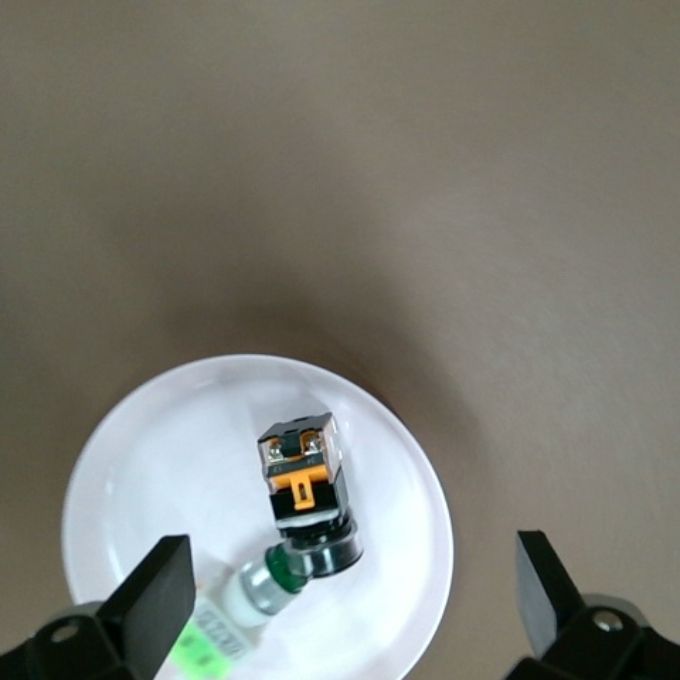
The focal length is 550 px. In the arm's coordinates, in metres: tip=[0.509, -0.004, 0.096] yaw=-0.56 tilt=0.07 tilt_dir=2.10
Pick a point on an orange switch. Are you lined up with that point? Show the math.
Orange switch: at (303, 480)
Going straight down, the gripper lands at: (376, 452)
Offset right in the picture ≈ -0.028 m
Offset up in the picture ≈ -0.004 m
Picture right, in the arm's axes = (cos(yaw), sin(yaw)) = (cos(-0.56), sin(-0.56)) = (0.847, -0.531)
Picture up, in the arm's axes = (-sin(yaw), cos(yaw)) = (0.531, 0.847)
Move = offset right × picture right + offset up × picture up = -0.028 × (0.847, -0.531) + (-0.004) × (0.531, 0.847) = (-0.026, 0.011) m
Target = tip + move = (0.509, -0.004) + (-0.026, 0.011) = (0.483, 0.007) m
Distance to move = √((-0.026)² + 0.011²) = 0.028 m
Lined up (within 0.02 m)? 0.028 ≥ 0.02, so no
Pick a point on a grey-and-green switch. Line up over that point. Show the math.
Grey-and-green switch: at (240, 608)
Going straight down, the gripper lands at: (376, 452)
Offset right in the picture ≈ -0.061 m
Offset up in the picture ≈ -0.067 m
Picture right, in the arm's axes = (cos(yaw), sin(yaw)) = (cos(-0.56), sin(-0.56)) = (0.847, -0.531)
Picture up, in the arm's axes = (-sin(yaw), cos(yaw)) = (0.531, 0.847)
Move = offset right × picture right + offset up × picture up = -0.061 × (0.847, -0.531) + (-0.067) × (0.531, 0.847) = (-0.087, -0.024) m
Target = tip + move = (0.509, -0.004) + (-0.087, -0.024) = (0.422, -0.028) m
Distance to move = √((-0.087)² + (-0.024)²) = 0.090 m
Lined up to begin with (within 0.02 m)? 0.090 ≥ 0.02, so no
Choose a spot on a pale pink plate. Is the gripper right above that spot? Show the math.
Pale pink plate: at (132, 469)
Going straight down, the gripper lands at: (376, 452)
Offset right in the picture ≈ -0.119 m
Offset up in the picture ≈ -0.010 m
Picture right, in the arm's axes = (cos(yaw), sin(yaw)) = (cos(-0.56), sin(-0.56)) = (0.847, -0.531)
Picture up, in the arm's axes = (-sin(yaw), cos(yaw)) = (0.531, 0.847)
Move = offset right × picture right + offset up × picture up = -0.119 × (0.847, -0.531) + (-0.010) × (0.531, 0.847) = (-0.106, 0.055) m
Target = tip + move = (0.509, -0.004) + (-0.106, 0.055) = (0.403, 0.051) m
Distance to move = √((-0.106)² + 0.055²) = 0.119 m
Lined up (within 0.02 m)? 0.119 ≥ 0.02, so no
